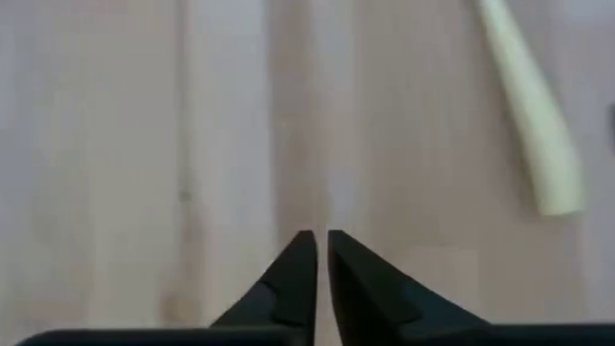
For the arm to point straight at the knife handle located at column 535, row 136, its up/down shift in the gripper's own frame is 1.2 cm up.
Along the tool axis, the knife handle located at column 535, row 136 sits beyond the tool tip by 7.9 cm.
Relative to the jaws, the side-to-side position of the knife handle located at column 535, row 136 is 10.9 cm right.
